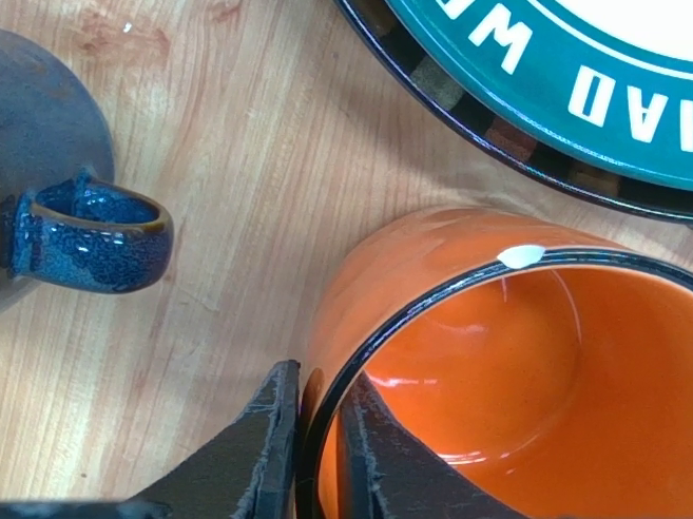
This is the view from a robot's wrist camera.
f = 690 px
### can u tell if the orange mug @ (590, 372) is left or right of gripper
From what I can see, right.

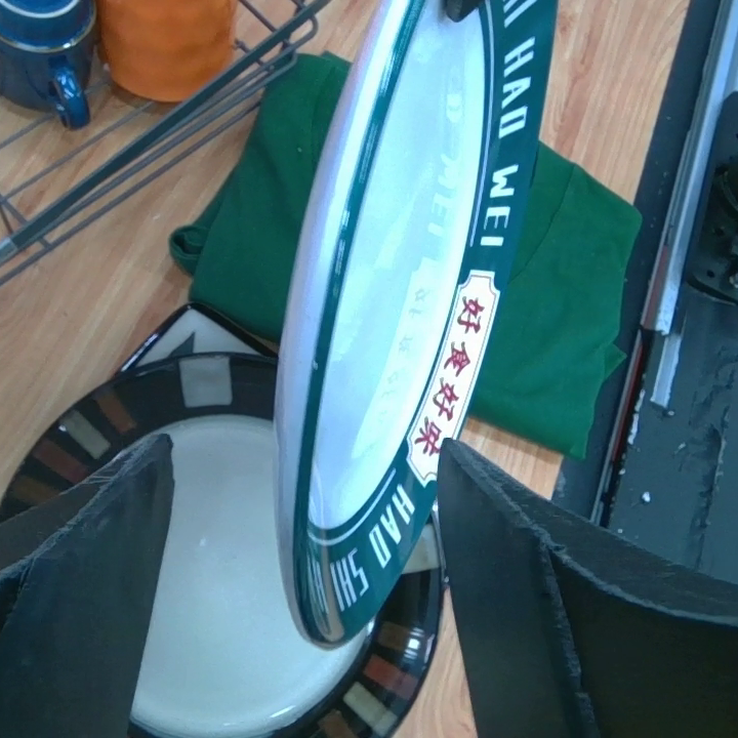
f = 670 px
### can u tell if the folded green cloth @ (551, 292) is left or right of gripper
From what I can see, right.

